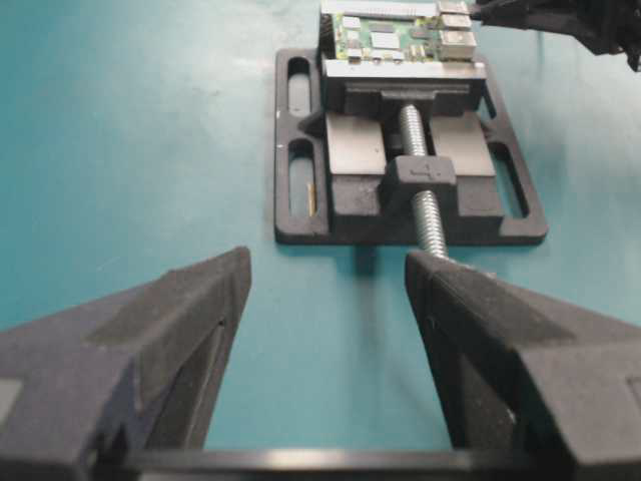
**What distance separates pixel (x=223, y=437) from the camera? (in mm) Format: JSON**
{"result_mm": 301}

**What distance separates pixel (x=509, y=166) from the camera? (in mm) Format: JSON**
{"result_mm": 431}

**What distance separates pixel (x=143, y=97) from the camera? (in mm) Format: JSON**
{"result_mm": 462}

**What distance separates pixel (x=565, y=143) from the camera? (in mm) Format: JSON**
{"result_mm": 456}

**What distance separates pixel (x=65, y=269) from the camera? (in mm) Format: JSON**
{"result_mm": 357}

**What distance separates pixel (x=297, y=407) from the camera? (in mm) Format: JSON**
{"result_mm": 313}

